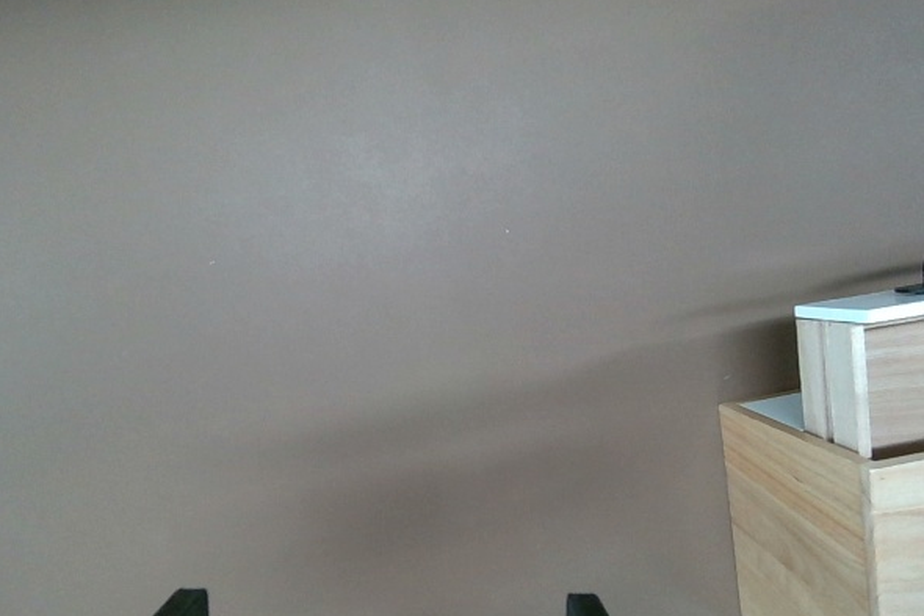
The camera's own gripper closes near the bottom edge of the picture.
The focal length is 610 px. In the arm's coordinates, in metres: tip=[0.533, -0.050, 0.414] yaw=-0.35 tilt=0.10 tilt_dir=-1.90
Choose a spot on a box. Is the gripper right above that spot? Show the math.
Box: at (827, 518)
Where the gripper would land: (415, 356)
Offset right in the image ≈ 0.307 m
Offset up in the image ≈ -0.104 m
Image right, in the arm's axes = (cos(yaw), sin(yaw)) = (cos(-0.35), sin(-0.35)) = (0.939, -0.343)
Image up, in the arm's axes = (-sin(yaw), cos(yaw)) = (0.343, 0.939)
Move = offset right × image right + offset up × image up = 0.307 × (0.939, -0.343) + (-0.104) × (0.343, 0.939) = (0.253, -0.203) m
Goal = tip + move = (0.533, -0.050) + (0.253, -0.203) = (0.786, -0.253) m
Length of the move = √(0.253² + (-0.203)²) = 0.324 m
Lined up (within 0.02 m)? 0.324 ≥ 0.02, so no
